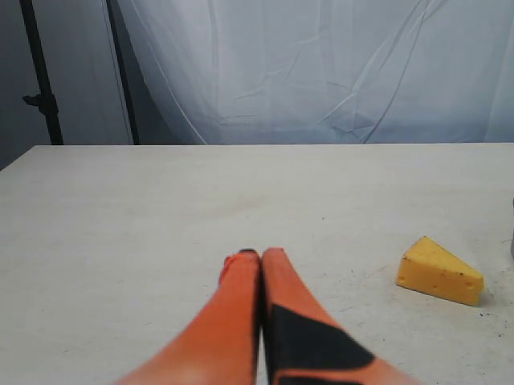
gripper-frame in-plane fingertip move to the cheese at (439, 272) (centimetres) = right: 16 / down: 13
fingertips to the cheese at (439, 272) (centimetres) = 29
